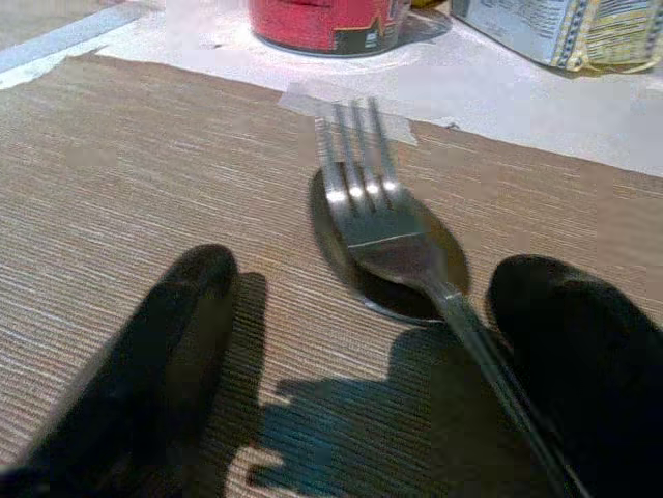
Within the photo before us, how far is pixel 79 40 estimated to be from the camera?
24.2 centimetres

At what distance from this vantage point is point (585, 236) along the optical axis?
13.6 centimetres

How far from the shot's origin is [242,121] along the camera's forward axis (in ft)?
0.589

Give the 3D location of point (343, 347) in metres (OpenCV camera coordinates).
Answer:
(0.003, 0.025, 0.102)

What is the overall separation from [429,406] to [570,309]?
3.7 cm

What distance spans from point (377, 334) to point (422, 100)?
0.486 ft

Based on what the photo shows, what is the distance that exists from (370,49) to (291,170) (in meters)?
0.139

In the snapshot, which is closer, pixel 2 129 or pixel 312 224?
pixel 312 224

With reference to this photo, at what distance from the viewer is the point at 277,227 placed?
131 millimetres

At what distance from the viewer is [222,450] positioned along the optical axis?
0.084 m

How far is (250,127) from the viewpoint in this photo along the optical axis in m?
0.177

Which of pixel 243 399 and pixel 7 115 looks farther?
pixel 7 115

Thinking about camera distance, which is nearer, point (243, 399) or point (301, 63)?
point (243, 399)

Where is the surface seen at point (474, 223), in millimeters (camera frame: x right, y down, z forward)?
(48, -7, 137)

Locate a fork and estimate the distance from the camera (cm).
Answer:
(379, 223), 11.9 cm

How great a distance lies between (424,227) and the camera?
0.118 metres

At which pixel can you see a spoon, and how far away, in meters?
(443,249), 0.120 meters

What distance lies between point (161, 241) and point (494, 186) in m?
0.118

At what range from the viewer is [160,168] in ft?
0.497
